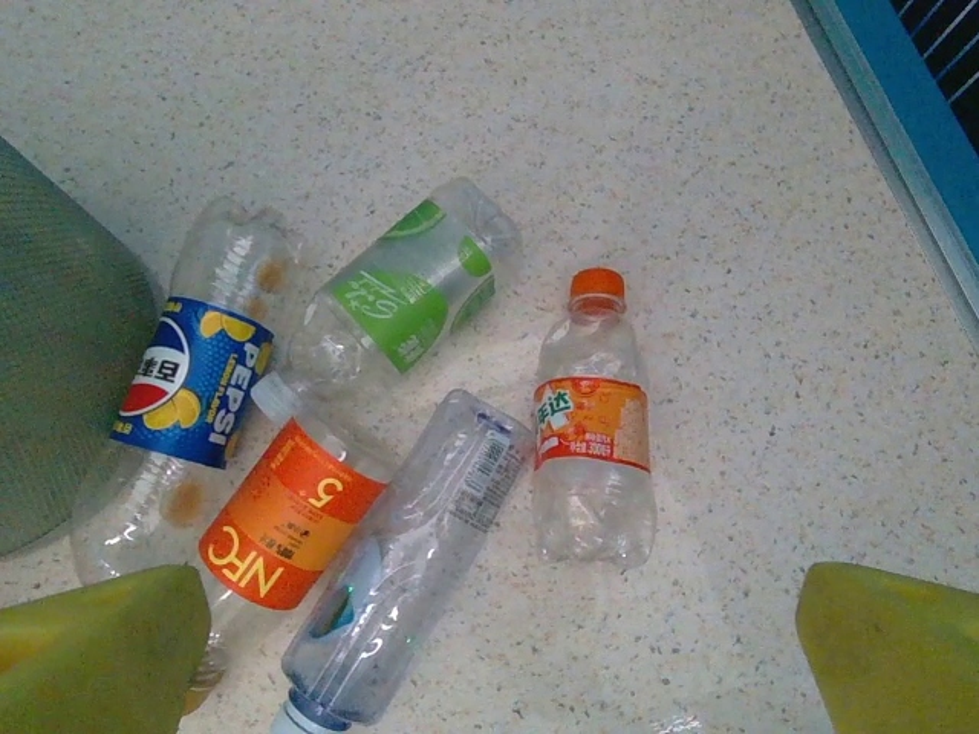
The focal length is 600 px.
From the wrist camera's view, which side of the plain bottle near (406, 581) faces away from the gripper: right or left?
left
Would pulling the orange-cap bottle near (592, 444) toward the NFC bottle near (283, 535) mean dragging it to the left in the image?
yes
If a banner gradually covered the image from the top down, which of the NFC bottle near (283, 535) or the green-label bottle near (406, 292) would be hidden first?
the green-label bottle
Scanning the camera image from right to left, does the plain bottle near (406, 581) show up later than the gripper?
yes
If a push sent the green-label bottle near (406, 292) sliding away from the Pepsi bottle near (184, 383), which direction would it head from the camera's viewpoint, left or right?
right
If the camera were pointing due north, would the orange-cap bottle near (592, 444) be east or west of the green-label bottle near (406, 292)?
east
